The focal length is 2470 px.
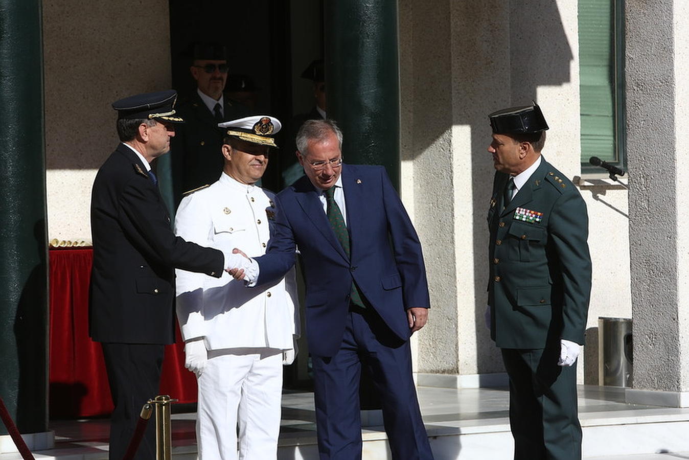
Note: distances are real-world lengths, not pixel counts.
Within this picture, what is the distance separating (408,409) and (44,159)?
3232 millimetres

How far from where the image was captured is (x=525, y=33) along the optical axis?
21.3m

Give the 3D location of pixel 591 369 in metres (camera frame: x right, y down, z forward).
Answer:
(2.17, 1.23, 21.77)

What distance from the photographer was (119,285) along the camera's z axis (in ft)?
38.2

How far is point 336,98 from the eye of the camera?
15492mm

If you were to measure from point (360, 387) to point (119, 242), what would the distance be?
4.00 meters

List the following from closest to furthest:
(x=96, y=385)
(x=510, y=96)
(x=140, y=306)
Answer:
(x=140, y=306) < (x=96, y=385) < (x=510, y=96)

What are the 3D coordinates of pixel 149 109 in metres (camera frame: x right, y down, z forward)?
(-0.94, -0.58, 11.88)

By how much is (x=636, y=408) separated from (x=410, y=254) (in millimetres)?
4839

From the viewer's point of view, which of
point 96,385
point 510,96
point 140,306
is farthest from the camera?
point 510,96

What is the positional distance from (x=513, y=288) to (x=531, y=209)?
1.32 ft

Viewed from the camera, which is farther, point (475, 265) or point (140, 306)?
point (475, 265)

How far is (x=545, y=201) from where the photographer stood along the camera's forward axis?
1198 centimetres

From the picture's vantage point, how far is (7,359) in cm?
1395

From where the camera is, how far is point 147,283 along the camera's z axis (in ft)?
38.5

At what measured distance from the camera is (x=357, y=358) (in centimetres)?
1247

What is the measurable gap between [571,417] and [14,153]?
3926 millimetres

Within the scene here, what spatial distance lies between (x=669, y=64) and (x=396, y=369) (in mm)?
5537

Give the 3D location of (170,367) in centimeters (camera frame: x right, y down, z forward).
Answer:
(-125, 99, 1780)

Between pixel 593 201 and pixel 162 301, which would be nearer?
pixel 162 301

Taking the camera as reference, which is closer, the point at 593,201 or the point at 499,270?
the point at 499,270

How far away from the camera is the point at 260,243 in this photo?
1236cm

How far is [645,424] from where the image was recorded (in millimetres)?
15766
